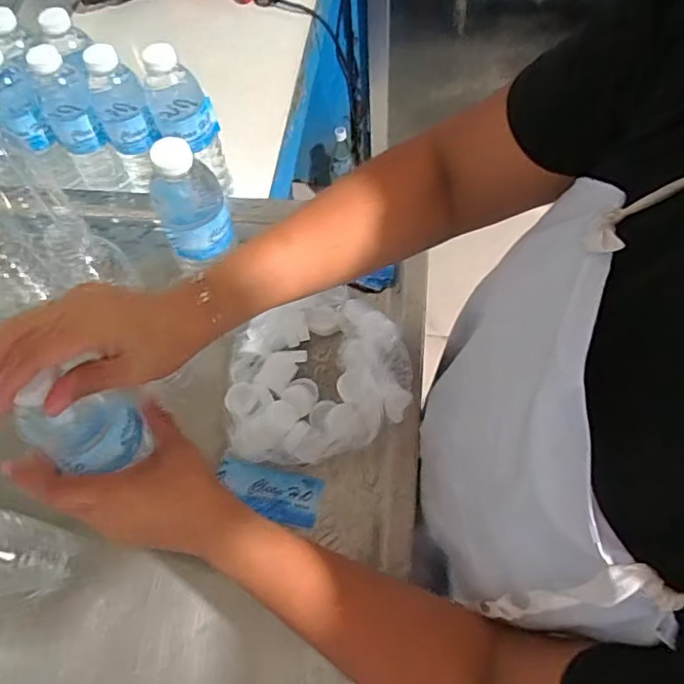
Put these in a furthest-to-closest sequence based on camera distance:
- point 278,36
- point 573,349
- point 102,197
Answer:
1. point 278,36
2. point 102,197
3. point 573,349

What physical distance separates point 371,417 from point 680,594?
312 mm

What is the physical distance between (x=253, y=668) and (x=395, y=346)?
30.4 cm

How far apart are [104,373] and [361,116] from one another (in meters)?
1.395

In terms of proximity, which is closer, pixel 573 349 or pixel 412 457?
pixel 573 349

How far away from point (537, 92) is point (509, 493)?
224 mm

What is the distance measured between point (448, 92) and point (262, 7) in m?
1.390

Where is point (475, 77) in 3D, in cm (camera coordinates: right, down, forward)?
(51.2, -101.1, 208.1)

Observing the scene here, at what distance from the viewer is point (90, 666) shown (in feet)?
1.432

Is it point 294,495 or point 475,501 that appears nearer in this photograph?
point 475,501

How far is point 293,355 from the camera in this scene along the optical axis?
21.10 inches

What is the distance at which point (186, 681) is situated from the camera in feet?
1.441

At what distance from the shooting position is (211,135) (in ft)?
1.996

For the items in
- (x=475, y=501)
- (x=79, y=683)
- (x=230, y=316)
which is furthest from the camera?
(x=79, y=683)

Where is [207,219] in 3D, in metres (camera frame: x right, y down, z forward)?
(-0.115, -0.104, 0.465)

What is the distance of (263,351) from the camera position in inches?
21.36

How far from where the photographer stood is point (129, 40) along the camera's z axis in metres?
0.896

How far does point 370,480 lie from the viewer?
0.501 m

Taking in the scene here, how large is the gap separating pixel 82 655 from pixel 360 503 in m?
0.255

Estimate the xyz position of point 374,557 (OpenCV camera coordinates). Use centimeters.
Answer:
(2.8, 18.5, 46.6)

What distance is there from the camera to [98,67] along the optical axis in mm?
538

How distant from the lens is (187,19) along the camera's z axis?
2.966 ft

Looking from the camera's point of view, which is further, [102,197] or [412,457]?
[102,197]
